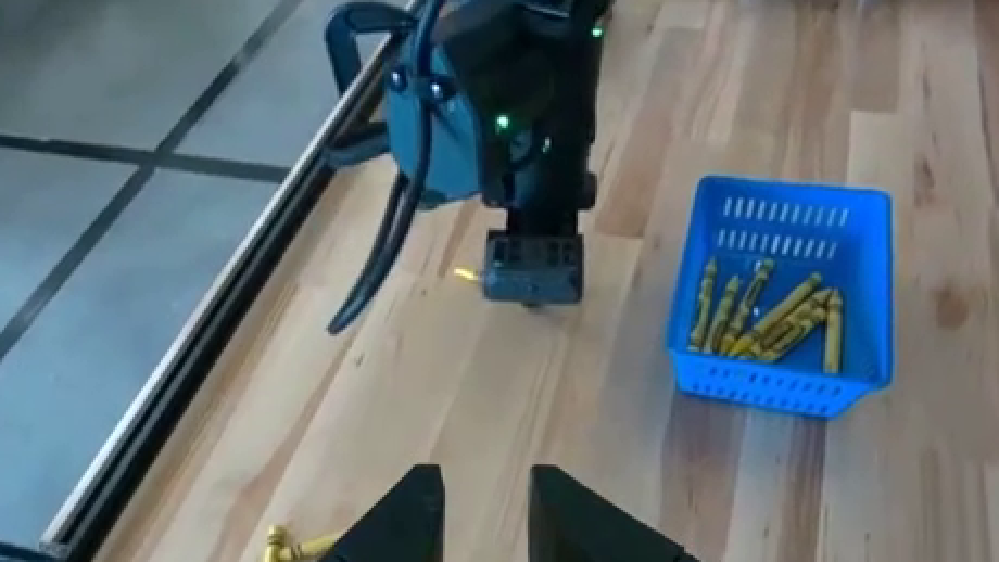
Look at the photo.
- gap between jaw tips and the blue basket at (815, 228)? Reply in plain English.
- Around 17.5 inches to the blue basket at (815, 228).
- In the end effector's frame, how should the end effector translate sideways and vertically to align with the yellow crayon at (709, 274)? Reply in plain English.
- Move the gripper 7.2 inches to the right and 1.6 inches down.
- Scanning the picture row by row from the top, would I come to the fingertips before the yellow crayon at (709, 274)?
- No.
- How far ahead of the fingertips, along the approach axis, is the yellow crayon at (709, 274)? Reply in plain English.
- Something like 15.1 inches.
